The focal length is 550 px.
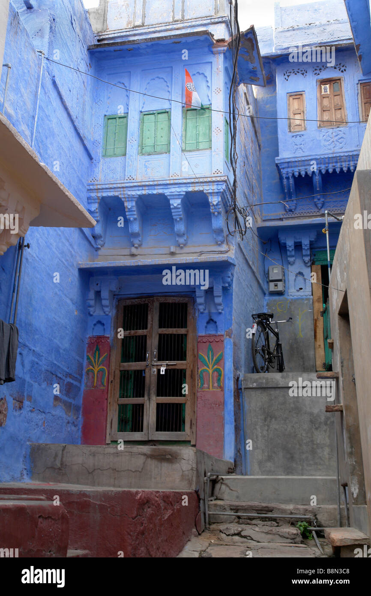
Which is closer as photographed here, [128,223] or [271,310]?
[128,223]

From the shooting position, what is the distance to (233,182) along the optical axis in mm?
10094

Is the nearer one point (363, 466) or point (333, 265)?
point (363, 466)

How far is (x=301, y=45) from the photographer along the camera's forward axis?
13.8 metres

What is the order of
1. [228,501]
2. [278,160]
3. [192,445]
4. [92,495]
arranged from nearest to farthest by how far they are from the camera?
1. [92,495]
2. [228,501]
3. [192,445]
4. [278,160]

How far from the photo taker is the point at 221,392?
9508 mm

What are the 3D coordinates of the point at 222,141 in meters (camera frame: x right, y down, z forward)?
(0.68, -2.86, 10.17)

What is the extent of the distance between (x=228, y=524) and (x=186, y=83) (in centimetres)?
777

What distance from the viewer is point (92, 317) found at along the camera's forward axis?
1030cm

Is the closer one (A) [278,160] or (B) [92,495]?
(B) [92,495]

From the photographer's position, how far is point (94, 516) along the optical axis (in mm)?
4871

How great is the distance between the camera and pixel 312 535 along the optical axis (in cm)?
644

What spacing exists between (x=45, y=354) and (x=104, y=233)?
323cm

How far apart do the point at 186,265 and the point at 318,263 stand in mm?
5065

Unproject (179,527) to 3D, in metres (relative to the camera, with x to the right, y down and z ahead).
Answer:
(-0.06, 2.39, 5.79)

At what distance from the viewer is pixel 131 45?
1075 cm

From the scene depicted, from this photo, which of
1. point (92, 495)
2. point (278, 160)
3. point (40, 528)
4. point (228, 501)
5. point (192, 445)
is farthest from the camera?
point (278, 160)

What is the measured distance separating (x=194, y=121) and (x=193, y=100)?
1.23 ft

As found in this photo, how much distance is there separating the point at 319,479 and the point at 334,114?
373 inches

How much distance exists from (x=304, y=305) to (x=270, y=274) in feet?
3.70

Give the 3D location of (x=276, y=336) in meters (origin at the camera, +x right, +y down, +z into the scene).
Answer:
(1.95, 0.82, 11.80)

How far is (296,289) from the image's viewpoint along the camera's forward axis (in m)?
13.5

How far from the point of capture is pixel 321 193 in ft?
44.1
